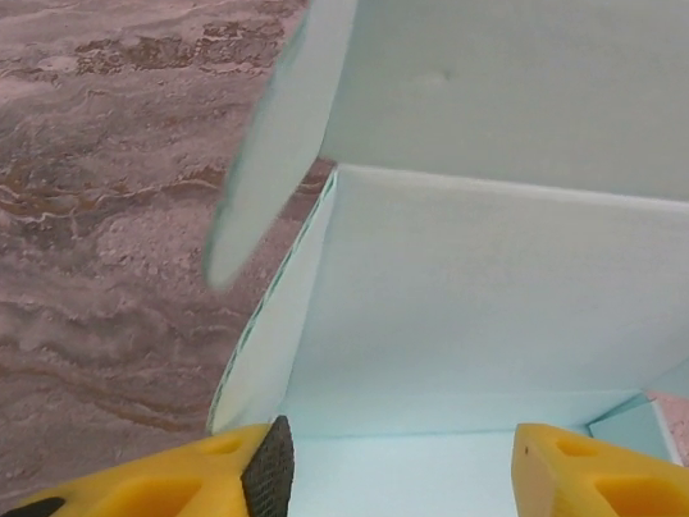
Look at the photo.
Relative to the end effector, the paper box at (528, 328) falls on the right.
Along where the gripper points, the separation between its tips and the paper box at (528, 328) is 5.0 centimeters.
